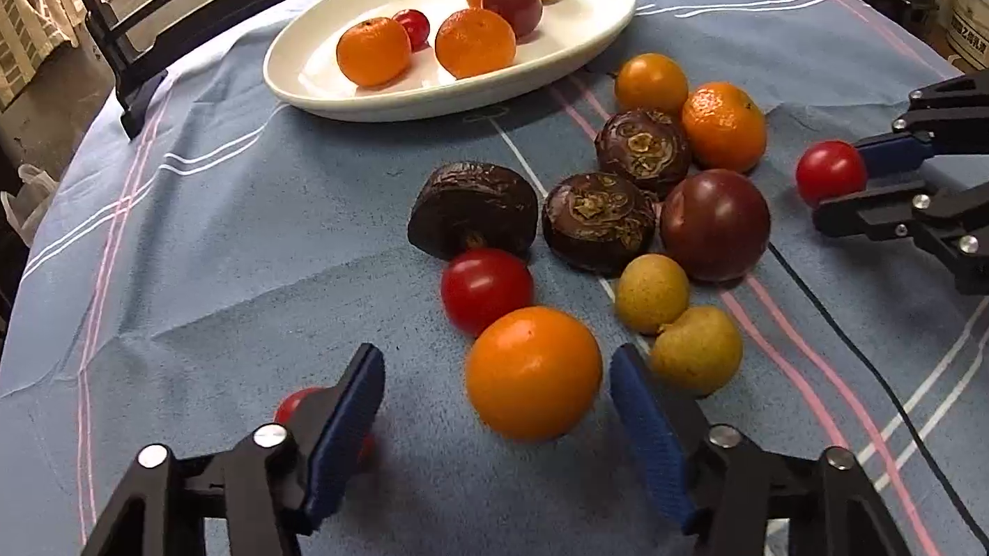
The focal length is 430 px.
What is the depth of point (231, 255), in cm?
18.3
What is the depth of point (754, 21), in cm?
25.9
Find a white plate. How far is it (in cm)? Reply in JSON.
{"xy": [585, 17], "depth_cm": 26.1}
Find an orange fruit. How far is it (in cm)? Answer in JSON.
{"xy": [534, 366], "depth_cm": 10.6}
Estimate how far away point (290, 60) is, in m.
0.255
